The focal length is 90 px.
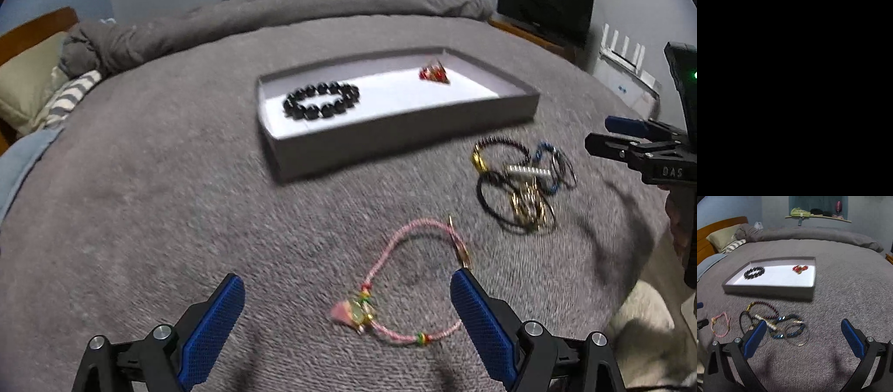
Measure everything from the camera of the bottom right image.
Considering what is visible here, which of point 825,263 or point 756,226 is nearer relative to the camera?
point 825,263

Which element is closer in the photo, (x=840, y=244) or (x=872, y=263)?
(x=872, y=263)

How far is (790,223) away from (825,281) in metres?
2.320

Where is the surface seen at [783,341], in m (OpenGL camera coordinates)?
(-0.023, -0.086, -0.155)

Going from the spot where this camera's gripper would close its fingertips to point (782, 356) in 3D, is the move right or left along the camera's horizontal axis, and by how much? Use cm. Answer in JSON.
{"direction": "left", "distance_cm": 3.6}

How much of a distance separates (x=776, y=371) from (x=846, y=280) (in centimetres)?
27.9

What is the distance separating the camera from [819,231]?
69.6 cm

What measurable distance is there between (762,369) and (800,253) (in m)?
0.490

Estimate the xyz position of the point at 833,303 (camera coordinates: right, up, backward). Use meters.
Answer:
(0.081, -0.020, -0.185)

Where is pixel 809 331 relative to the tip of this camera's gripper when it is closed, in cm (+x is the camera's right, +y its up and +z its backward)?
(1.3, -3.1, -3.2)

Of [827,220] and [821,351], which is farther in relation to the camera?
[827,220]

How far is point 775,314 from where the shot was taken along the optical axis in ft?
0.601

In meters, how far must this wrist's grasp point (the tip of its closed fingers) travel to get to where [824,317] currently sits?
0.062

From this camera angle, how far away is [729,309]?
0.199 m

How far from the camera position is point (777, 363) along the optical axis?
123 millimetres

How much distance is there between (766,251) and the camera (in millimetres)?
554

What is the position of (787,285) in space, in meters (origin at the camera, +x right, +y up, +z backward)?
(-0.021, 0.024, -0.250)

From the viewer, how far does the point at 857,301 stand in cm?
17.9

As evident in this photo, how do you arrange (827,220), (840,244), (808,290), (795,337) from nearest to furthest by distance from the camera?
(795,337)
(808,290)
(840,244)
(827,220)

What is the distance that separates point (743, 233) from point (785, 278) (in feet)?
3.934

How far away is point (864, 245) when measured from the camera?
0.594 m

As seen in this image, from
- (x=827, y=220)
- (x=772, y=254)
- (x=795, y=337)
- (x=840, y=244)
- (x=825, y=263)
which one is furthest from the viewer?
(x=827, y=220)

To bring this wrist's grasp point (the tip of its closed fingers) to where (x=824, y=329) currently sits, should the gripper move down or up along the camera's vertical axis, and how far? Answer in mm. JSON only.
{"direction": "down", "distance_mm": 27}

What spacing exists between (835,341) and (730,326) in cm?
23.0

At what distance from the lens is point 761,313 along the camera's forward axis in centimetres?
18.8

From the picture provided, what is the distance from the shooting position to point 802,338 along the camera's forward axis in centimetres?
15.4

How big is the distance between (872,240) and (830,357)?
1036mm
